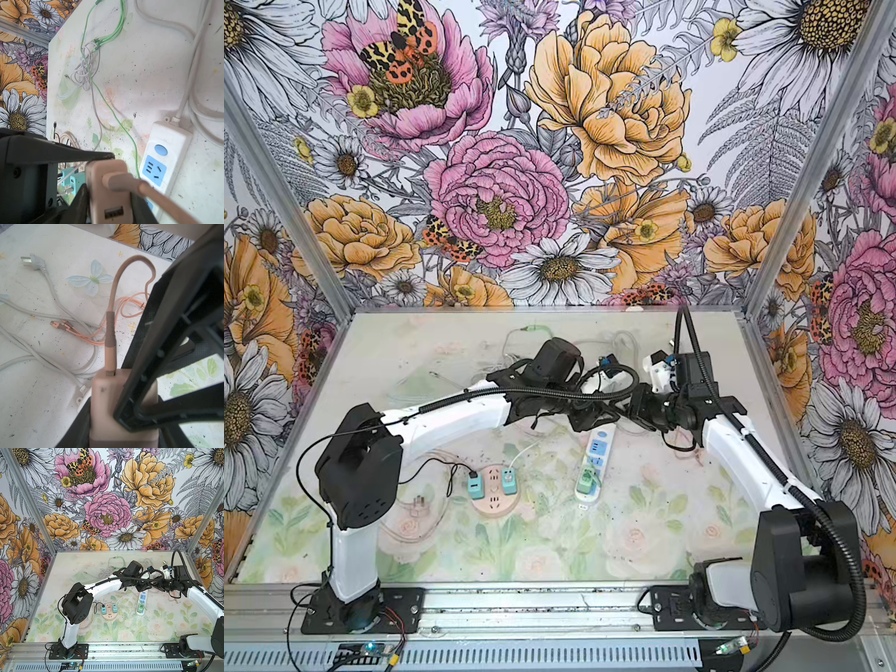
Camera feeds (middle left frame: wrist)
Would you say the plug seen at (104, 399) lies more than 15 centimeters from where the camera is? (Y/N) N
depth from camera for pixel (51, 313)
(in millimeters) Pixel (51, 313) sits about 286 millimeters away.
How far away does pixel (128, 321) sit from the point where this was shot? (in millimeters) About 286 millimeters from the camera.
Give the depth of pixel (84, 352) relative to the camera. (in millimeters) Its depth is about 256 millimeters.
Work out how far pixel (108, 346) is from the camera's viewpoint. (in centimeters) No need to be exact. Around 8 centimeters.
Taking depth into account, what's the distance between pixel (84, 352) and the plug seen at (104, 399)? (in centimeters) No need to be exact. Just about 19 centimeters.
